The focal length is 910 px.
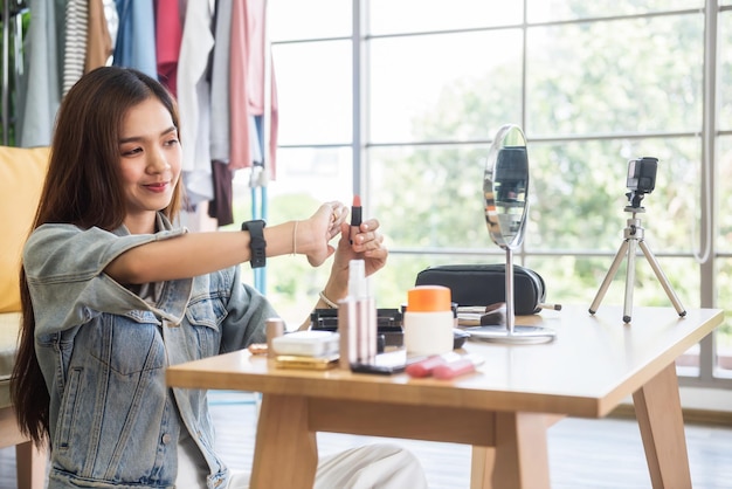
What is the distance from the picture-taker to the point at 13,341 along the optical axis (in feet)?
6.82

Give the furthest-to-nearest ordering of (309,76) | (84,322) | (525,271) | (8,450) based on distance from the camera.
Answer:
(309,76)
(8,450)
(525,271)
(84,322)

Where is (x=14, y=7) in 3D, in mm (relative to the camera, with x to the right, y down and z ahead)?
(-1407, -948, 3637)

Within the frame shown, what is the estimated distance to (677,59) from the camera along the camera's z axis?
5.78m

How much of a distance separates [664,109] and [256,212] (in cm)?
362

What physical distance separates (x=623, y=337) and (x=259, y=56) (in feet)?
8.18

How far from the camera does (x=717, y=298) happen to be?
3.44 metres

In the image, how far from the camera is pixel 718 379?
3426mm

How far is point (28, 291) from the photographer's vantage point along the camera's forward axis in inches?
54.8

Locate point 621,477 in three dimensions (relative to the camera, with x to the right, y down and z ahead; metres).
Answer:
(0.77, 0.70, 2.73)

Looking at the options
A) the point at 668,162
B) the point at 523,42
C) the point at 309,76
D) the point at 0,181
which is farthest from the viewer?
the point at 668,162

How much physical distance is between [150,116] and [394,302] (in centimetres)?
594

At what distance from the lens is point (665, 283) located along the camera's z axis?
1755 millimetres

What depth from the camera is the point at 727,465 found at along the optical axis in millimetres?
2846

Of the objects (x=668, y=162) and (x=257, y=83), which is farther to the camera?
(x=668, y=162)

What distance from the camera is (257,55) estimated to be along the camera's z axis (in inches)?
140

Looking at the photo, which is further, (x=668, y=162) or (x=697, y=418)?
(x=668, y=162)

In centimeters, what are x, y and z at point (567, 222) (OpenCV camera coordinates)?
(173, -19, 779)

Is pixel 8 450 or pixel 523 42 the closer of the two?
pixel 8 450

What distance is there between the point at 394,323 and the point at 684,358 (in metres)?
3.25

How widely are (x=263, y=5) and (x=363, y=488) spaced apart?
8.70 feet

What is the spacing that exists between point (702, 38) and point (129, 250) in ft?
9.40

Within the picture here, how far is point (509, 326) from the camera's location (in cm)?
133
